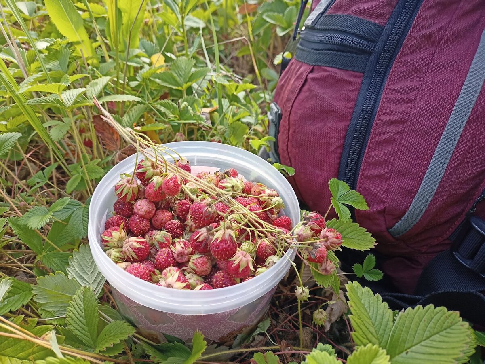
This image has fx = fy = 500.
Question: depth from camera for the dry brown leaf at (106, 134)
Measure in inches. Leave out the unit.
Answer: 14.2

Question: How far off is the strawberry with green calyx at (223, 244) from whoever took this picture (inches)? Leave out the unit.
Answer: 10.2

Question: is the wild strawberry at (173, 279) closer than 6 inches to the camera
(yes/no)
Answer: no

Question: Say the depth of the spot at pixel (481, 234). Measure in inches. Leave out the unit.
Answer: 11.3

